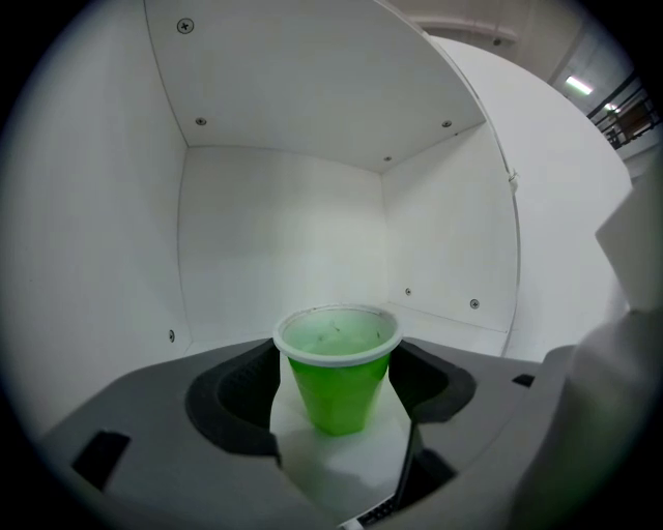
Find the depth of the surface at (459, 257).
=> 204 millimetres
Which one is more in the foreground, the surface at (430, 167) or the surface at (370, 324)?
=> The surface at (370, 324)
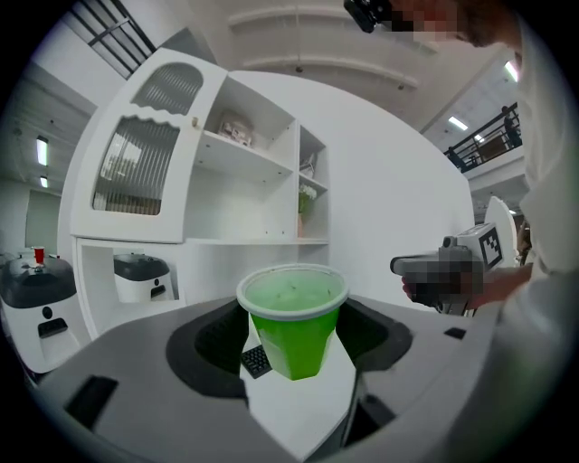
Find the depth of the surface at (286, 112).
=> 549 millimetres
Which one is more in the foreground, the surface at (336, 330) or the surface at (356, 286)?
=> The surface at (336, 330)
